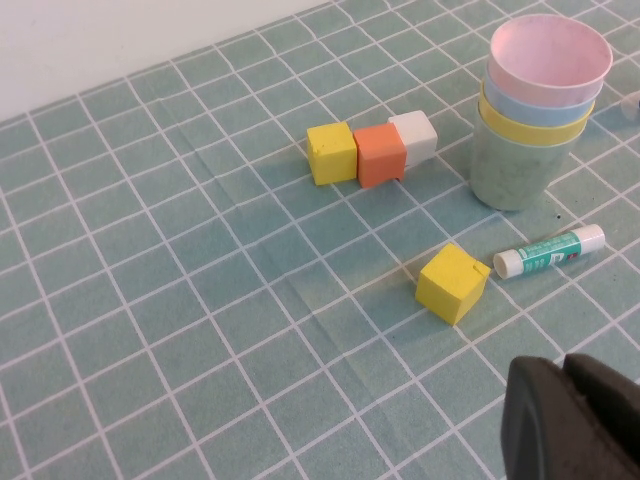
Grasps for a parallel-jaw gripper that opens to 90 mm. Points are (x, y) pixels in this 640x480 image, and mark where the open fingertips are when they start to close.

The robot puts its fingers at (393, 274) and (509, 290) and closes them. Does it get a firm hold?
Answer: Yes

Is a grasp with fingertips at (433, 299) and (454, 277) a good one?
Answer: No

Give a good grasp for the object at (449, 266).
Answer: [[417, 268], [483, 315]]

